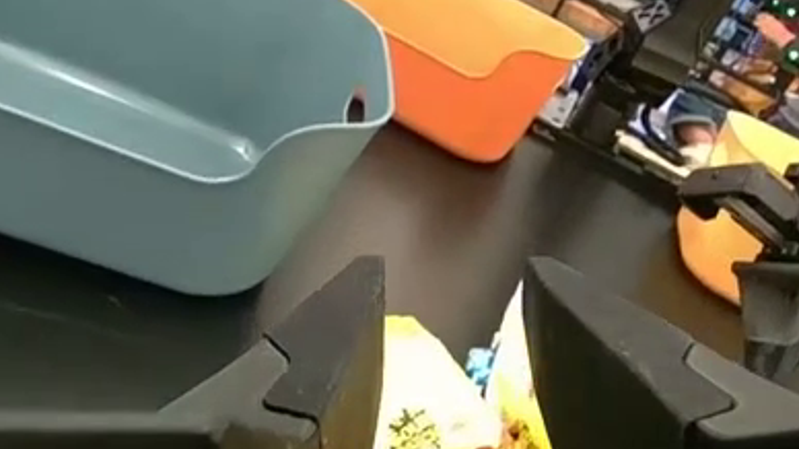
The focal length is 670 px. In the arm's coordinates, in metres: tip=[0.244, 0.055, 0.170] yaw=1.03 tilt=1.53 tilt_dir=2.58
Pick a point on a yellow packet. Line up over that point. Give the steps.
Yellow packet: at (435, 417)
Spot straight below the gripper: below the image
Error right in the image ≈ 0.065 m
Error up in the image ≈ 0.136 m
Image right, in the arm's axes = (cos(yaw), sin(yaw)) = (cos(1.03), sin(1.03)) = (0.515, 0.857)
Image up, in the arm's axes = (-sin(yaw), cos(yaw)) = (-0.857, 0.515)
Move = error right * image right + error up * image up = 0.065 * (0.515, 0.857) + 0.136 * (-0.857, 0.515) = (-0.083, 0.126) m
Goal = tip + move = (0.244, 0.055) + (-0.083, 0.126) = (0.161, 0.181) m
Length of the move = sqrt((-0.083)^2 + 0.126^2) = 0.151 m
Lined up before the move (within 0.02 m)? 0.151 >= 0.02, so no
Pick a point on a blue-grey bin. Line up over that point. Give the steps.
Blue-grey bin: at (23, 54)
Spot straight below the gripper: below the image
Error right in the image ≈ -0.209 m
Error up in the image ≈ 0.309 m
Image right, in the arm's axes = (cos(yaw), sin(yaw)) = (cos(1.03), sin(1.03)) = (0.515, 0.857)
Image up, in the arm's axes = (-sin(yaw), cos(yaw)) = (-0.857, 0.515)
Move = error right * image right + error up * image up = -0.209 * (0.515, 0.857) + 0.309 * (-0.857, 0.515) = (-0.372, -0.020) m
Goal = tip + move = (0.244, 0.055) + (-0.372, -0.020) = (-0.128, 0.035) m
Length of the move = sqrt((-0.372)^2 + (-0.020)^2) = 0.373 m
Lined up before the move (within 0.02 m)? 0.373 >= 0.02, so no
